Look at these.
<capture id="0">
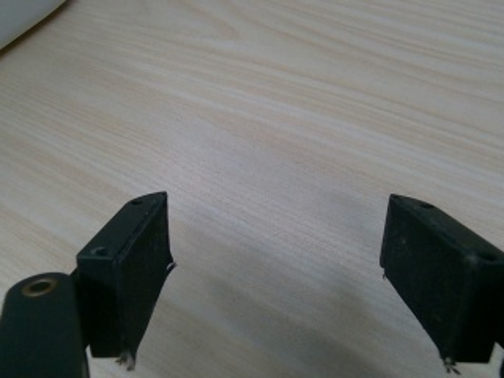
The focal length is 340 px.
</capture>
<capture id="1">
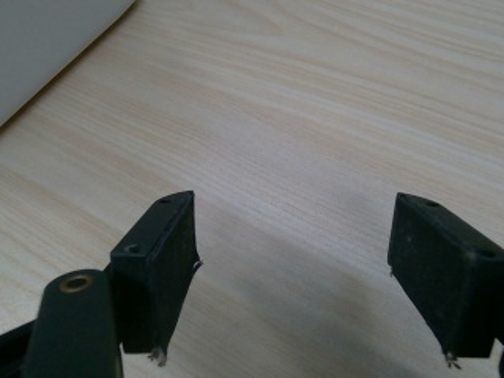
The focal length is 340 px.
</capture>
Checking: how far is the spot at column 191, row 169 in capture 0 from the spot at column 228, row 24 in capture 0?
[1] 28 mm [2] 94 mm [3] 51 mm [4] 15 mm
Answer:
2
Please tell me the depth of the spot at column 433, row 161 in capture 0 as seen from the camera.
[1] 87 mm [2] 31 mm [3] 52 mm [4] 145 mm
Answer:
4
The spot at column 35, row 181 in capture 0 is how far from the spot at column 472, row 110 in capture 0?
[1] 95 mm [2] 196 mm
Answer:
2
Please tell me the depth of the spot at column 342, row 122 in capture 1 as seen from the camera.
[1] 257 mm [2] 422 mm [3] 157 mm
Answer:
3
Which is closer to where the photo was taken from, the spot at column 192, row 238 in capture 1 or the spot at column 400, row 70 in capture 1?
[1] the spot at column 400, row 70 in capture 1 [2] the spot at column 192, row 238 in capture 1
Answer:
2
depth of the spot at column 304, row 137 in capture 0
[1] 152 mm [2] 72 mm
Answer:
1
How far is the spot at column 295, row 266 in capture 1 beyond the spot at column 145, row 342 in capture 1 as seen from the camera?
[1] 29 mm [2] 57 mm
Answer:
2
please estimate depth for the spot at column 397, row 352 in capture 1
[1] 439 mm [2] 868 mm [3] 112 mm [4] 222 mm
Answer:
3
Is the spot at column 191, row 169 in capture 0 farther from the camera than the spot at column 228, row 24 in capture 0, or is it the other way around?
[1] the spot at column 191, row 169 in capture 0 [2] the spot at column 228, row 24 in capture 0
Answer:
2
